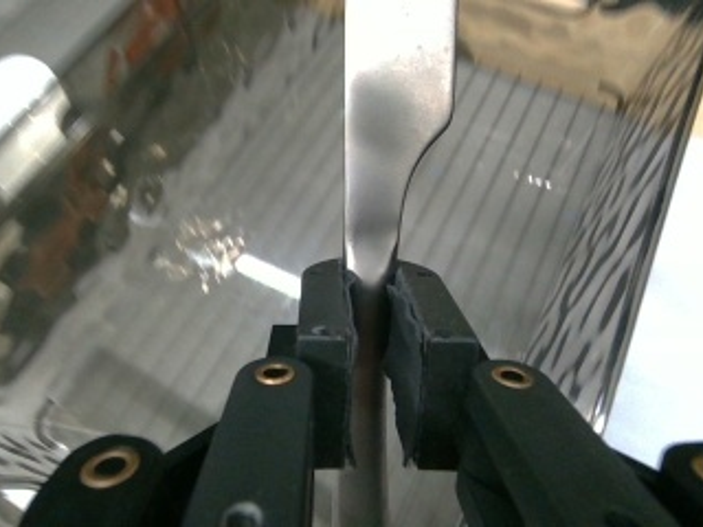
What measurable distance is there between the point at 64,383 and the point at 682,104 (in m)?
0.229

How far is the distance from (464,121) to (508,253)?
6.9 centimetres

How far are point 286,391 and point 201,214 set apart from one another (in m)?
0.157

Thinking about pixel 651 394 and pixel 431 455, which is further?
pixel 651 394

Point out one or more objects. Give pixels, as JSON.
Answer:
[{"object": "knife", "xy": [396, 132]}]

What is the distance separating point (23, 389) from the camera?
17.5 cm

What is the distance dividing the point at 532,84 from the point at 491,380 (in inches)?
8.20

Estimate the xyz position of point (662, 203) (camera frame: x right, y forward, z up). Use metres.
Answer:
(0.080, 0.128, 0.016)

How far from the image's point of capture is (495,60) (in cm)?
23.8

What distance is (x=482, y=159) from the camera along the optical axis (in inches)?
8.60

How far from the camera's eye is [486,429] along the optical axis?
64mm

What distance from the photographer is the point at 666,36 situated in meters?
0.202

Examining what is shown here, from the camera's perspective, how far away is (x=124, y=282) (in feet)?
0.622

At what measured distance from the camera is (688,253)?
7.85 inches

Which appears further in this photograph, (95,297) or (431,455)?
(95,297)

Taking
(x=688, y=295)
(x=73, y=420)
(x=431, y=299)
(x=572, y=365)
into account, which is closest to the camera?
(x=431, y=299)

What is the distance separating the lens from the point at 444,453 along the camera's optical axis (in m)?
0.076

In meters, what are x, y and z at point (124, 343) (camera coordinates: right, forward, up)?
(-0.090, 0.183, -0.032)
